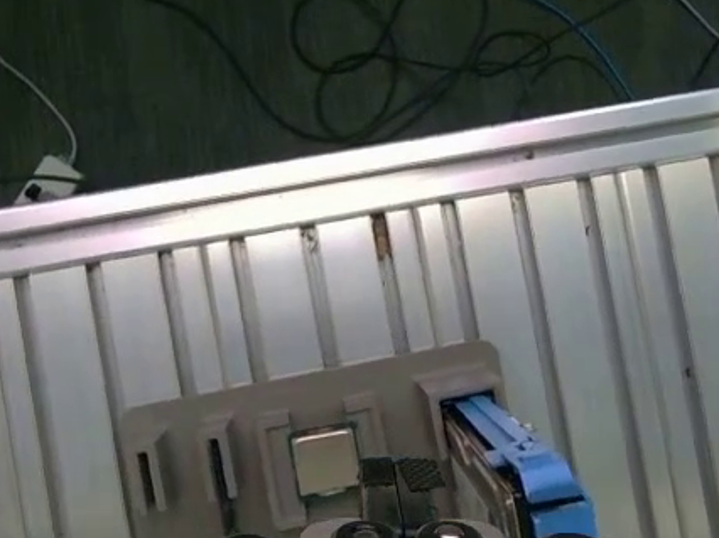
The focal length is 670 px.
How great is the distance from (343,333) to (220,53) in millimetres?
959

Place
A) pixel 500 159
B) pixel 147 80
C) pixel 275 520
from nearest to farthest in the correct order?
pixel 275 520
pixel 500 159
pixel 147 80

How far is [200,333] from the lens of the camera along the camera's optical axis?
14.62 inches

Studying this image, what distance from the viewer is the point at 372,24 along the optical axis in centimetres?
121.4

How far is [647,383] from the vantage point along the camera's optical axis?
386 mm

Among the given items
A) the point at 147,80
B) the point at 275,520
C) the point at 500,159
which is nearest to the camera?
the point at 275,520

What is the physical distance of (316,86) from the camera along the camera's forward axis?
120.9 cm

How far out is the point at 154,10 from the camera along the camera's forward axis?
3.900 ft

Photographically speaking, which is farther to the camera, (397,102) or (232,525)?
(397,102)

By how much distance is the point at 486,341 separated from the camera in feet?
1.225

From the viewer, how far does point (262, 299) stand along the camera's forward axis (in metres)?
0.373

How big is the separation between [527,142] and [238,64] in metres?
0.929

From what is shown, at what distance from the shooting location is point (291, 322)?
0.374 metres

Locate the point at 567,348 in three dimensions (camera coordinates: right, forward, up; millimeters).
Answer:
(118, 383, -45)

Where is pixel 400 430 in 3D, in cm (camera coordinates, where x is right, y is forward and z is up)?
(2.2, 36.7, -8.7)

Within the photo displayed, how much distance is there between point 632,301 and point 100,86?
107.3cm

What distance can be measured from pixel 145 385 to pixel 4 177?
3.243 feet

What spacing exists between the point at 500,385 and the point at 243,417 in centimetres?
14.0

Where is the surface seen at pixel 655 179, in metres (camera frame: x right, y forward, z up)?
(0.172, 0.387, 0.052)

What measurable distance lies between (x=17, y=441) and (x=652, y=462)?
35.3 centimetres

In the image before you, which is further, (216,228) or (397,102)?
(397,102)

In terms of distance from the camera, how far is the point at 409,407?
14.49 inches

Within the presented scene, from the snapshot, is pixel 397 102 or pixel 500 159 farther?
pixel 397 102
